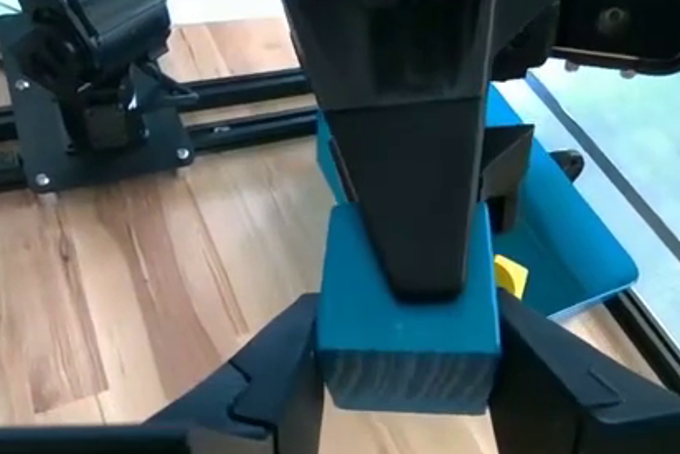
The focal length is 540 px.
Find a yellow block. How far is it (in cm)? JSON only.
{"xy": [512, 273], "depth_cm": 44.2}
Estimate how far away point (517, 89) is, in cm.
217.4
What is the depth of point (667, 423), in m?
0.05
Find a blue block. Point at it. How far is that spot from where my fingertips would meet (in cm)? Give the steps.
Where the fingertips would meet: at (397, 313), depth ≈ 10.9 cm
Blue block: at (410, 354), depth ≈ 8.3 cm
Forward = object depth − fingertip depth = 8.3 − 10.9 = -2.6 cm
Right of the fingertips ≈ 0.0 cm
Down from the fingertips ≈ 0.2 cm
Straight-line distance = √(forward² + right² + down²) = √((-2.6)² + 0.0² + 0.2²) = 2.6 cm
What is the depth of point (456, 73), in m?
0.09
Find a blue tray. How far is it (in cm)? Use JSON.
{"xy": [560, 243], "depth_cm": 49.0}
